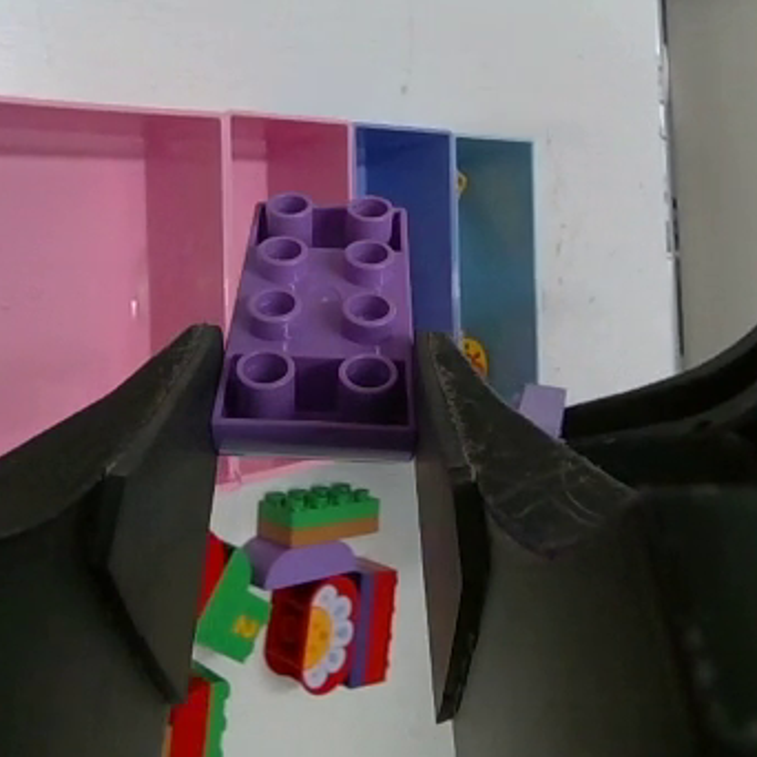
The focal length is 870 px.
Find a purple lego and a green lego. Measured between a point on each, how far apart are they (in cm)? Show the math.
Purple lego: at (317, 375), depth ≈ 14.3 cm
Green lego: at (328, 503), depth ≈ 48.1 cm
Difference in the image plane ≈ 11.9 cm
Depth difference = 48.1 − 14.3 = 33.8 cm
Total distance = √(difference in the image plane² + depth difference²) = √(11.9² + 33.8²) = 35.8 cm
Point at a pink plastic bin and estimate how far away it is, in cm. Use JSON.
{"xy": [38, 242], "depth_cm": 39.8}
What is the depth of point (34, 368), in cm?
39.6
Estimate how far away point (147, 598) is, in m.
0.094
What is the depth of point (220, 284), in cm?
38.6
